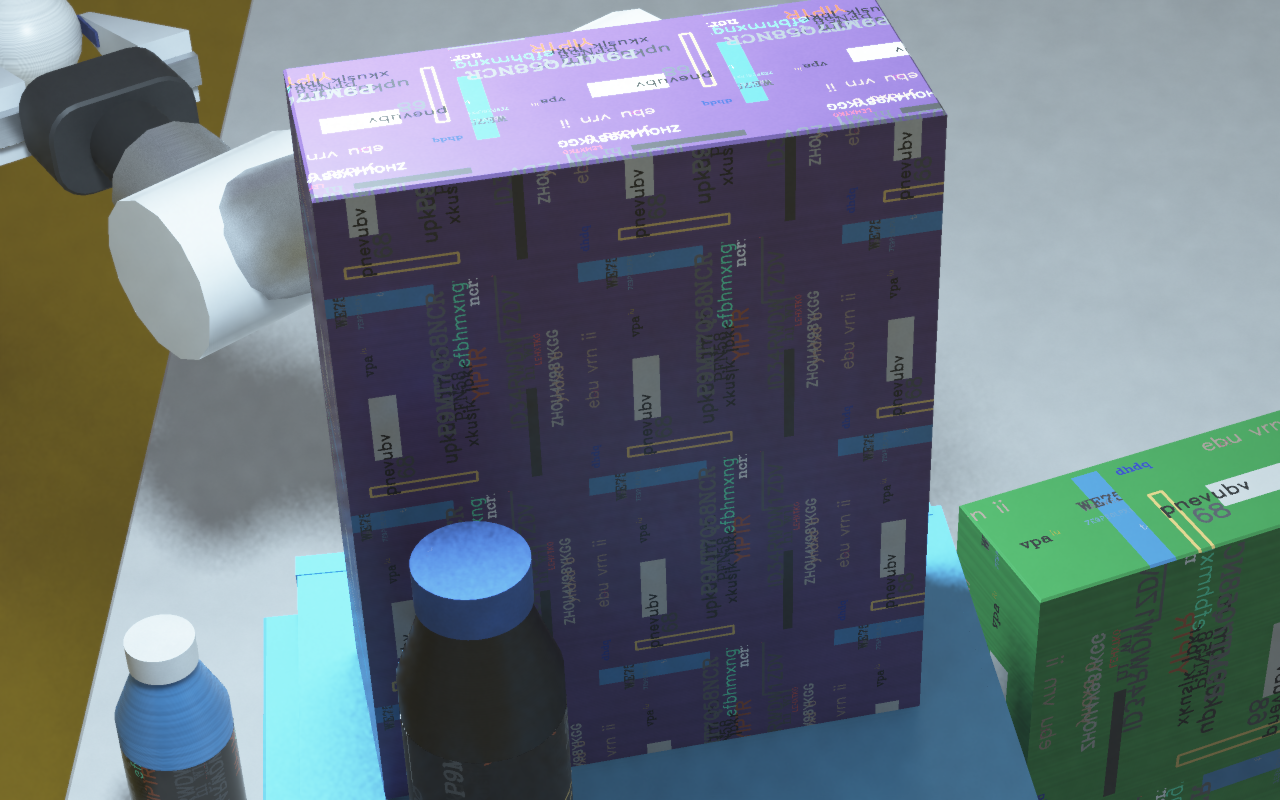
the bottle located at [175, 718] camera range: 110 centimetres
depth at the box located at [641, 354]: 67 centimetres
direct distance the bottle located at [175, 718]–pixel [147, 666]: 3 centimetres
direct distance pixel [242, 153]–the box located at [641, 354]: 52 centimetres
